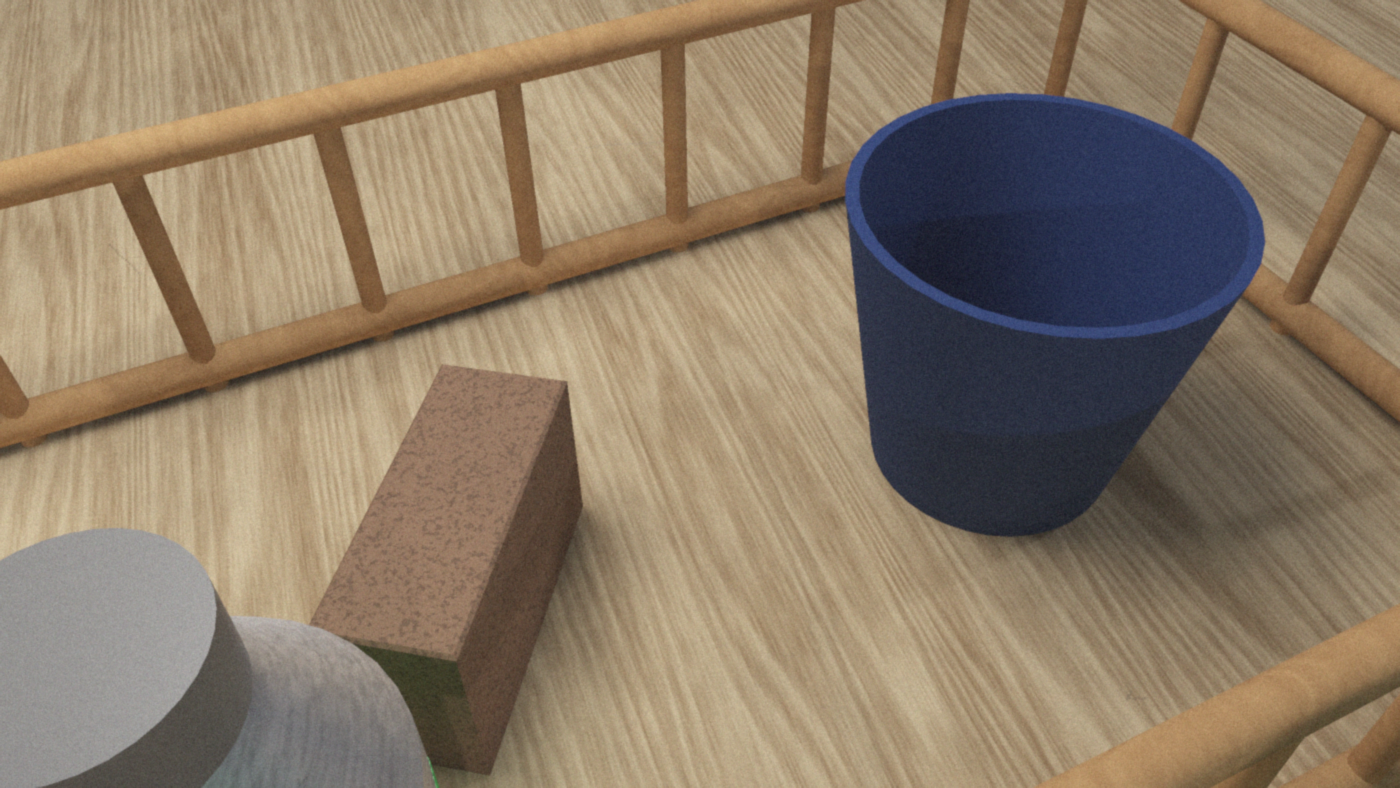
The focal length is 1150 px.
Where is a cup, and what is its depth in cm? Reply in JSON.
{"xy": [1038, 253], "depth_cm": 29.3}
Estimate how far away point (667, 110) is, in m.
0.320
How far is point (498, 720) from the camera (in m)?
0.235
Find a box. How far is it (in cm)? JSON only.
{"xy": [463, 555], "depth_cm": 21.9}
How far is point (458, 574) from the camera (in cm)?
21.6
